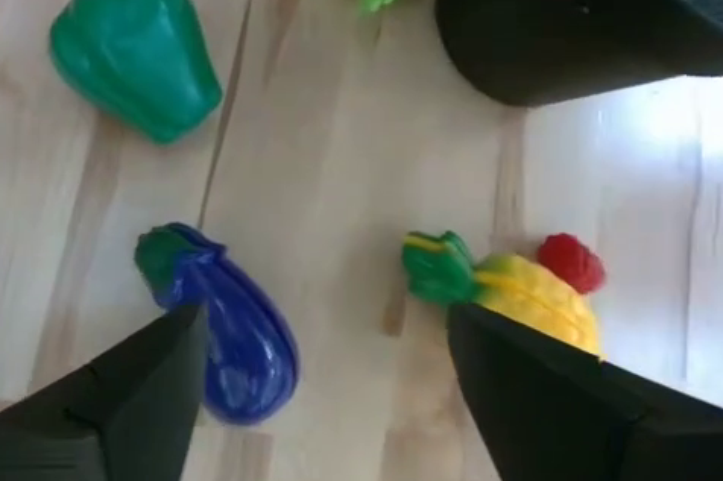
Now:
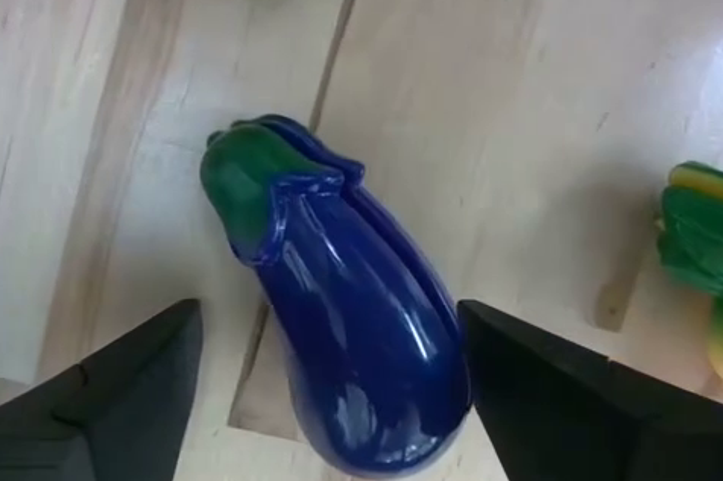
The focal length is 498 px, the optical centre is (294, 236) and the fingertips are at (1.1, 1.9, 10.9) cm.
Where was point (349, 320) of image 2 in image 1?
[225, 335]
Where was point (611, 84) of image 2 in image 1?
[373, 185]
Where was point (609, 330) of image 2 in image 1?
[393, 336]
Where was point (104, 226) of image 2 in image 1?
[74, 294]
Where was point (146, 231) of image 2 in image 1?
[102, 294]
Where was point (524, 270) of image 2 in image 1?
[336, 303]
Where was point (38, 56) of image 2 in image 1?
[32, 197]
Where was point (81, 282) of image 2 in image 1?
[59, 331]
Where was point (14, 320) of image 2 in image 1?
[13, 359]
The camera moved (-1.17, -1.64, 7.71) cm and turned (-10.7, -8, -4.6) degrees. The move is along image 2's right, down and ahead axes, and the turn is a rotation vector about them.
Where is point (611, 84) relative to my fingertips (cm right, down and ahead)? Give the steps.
Same point in image 1: (373, 185)
Lens distortion: small
Corrected for the turn = (373, 185) rotated by (10.7, 8, 4.6) degrees = (459, 95)
Disparity in x = 459 − 611 = -152 px
Pixels from centre = 459 − 294 = 165 px
Depth = (focal length × move right − pixels from centre × move ahead) / disparity = (498 × (-1.17) − 165 × 7.71) / (-152) = (-582.66 − 1272.15) / (-152) = -1854.81 / (-152) = 12.2 cm
Right of the camera ≈ 7.9 cm
Down from the camera ≈ -3.8 cm
Offset = (right, down, depth) − fingertips = (7.9, -3.8, 12.2) − (1.1, 1.9, 10.9) = (6.8, -5.7, 1.3) cm
Is that point where the fingertips would close? no
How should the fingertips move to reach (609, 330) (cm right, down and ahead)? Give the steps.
Same point in image 1: (393, 336)
Lens distortion: small
Corrected for the turn = (393, 336) rotated by (10.7, 8, 4.6) degrees = (460, 254)
Disparity in x = 460 − 609 = -149 px
Pixels from centre = 460 − 294 = 166 px
Depth = (focal length × move right − pixels from centre × move ahead) / disparity = (498 × (-1.17) − 166 × 7.71) / (-149) = (-582.66 − 1279.86) / (-149) = -1862.52 / (-149) = 12.5 cm
Right of the camera = (x − centre x) × depth / focal length = (609 − 294) × 12.5 / 498 = 7.9 cm
Down from the camera = (y − centre y) × depth / focal length = (330 − 236) × 12.5 / 498 = 2.4 cm
Offset = (right, down, depth) − fingertips = (7.9, 2.4, 12.5) − (1.1, 1.9, 10.9) = (6.8, 0.5, 1.6) cm
Is that point where the fingertips would close? no
